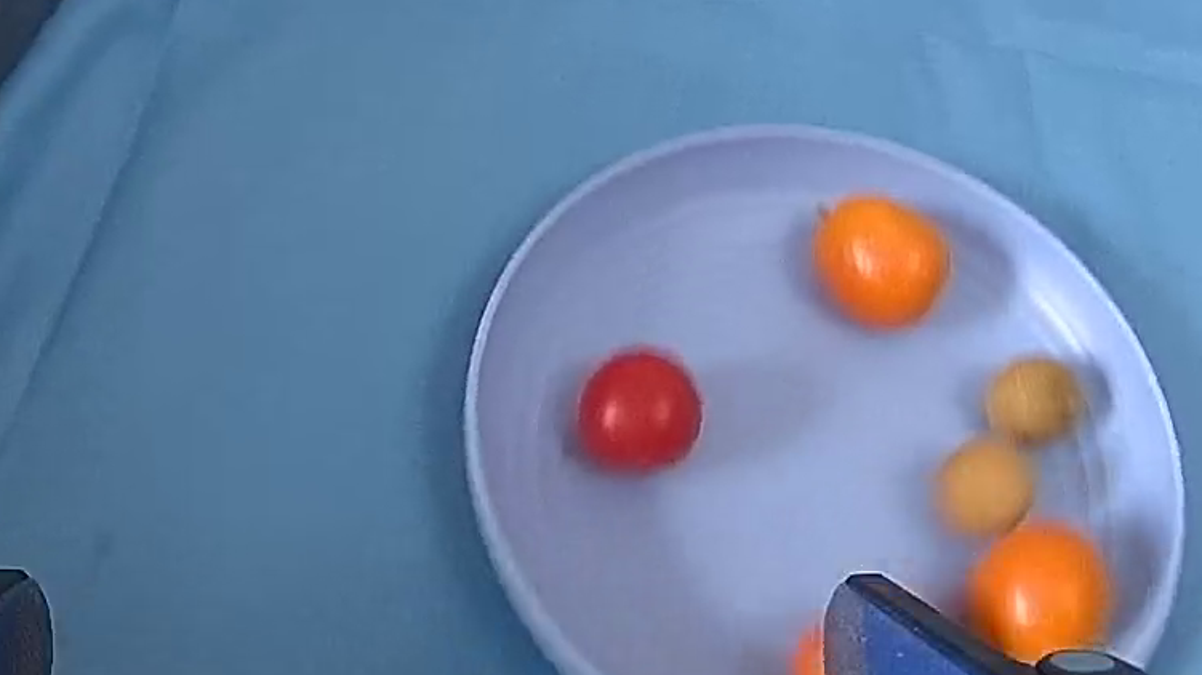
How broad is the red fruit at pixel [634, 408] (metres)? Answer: 0.031
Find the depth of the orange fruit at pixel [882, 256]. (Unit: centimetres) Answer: 30.8
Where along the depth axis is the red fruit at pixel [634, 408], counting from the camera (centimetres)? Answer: 28.6
